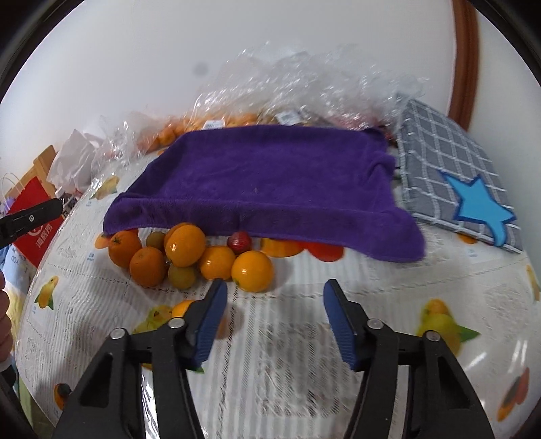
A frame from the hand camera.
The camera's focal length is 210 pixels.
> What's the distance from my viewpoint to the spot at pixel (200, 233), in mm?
162 millimeters
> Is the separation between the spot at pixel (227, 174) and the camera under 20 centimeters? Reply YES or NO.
NO
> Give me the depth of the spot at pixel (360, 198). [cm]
23.1 centimeters
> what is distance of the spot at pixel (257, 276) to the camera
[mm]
158 millimeters
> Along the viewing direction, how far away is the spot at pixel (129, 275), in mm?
184 millimeters
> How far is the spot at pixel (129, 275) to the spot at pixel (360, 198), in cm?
27.9 centimeters
